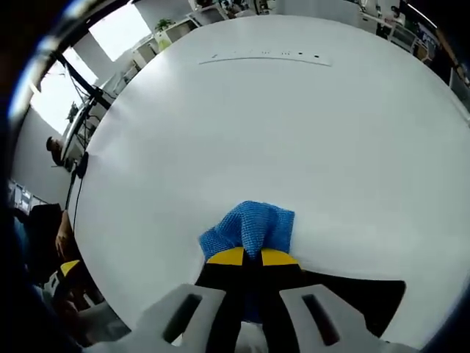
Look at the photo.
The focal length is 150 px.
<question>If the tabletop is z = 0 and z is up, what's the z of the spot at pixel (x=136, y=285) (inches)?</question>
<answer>0.0 inches</answer>
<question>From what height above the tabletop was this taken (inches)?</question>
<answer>5.8 inches</answer>
